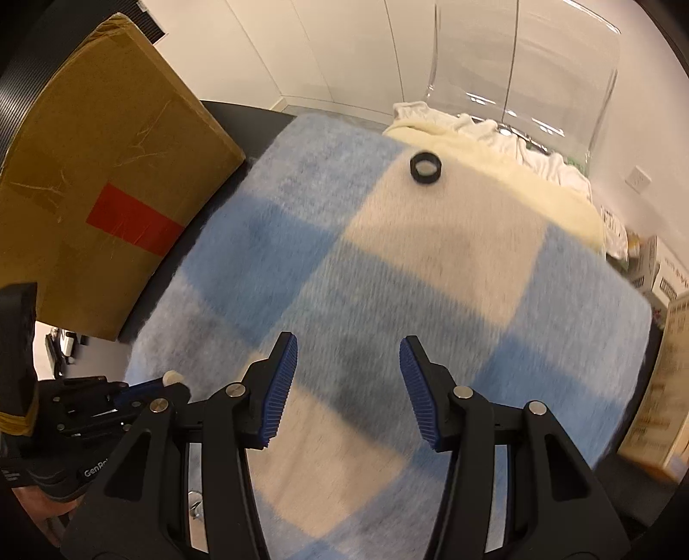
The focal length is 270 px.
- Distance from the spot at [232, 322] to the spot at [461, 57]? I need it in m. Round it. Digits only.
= 0.73
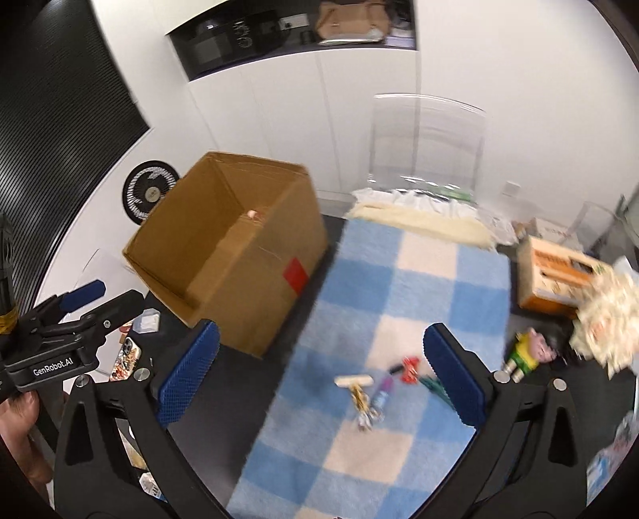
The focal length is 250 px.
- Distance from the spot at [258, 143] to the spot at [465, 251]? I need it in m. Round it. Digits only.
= 1.31
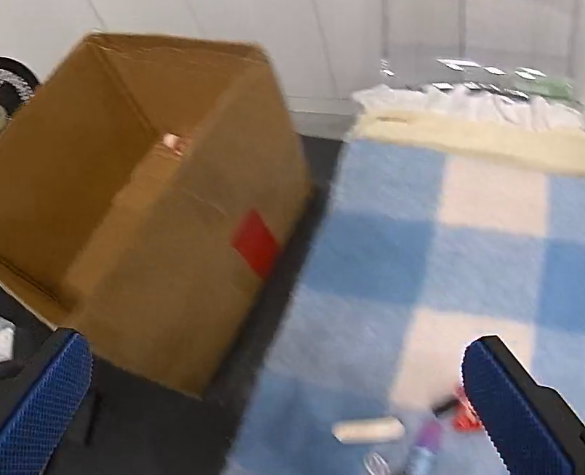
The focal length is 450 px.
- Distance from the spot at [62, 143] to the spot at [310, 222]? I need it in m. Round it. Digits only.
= 0.32
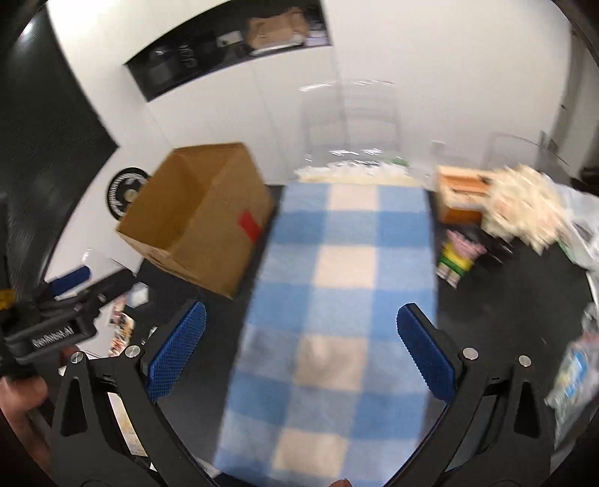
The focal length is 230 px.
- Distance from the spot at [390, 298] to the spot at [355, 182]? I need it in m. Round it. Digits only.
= 0.67
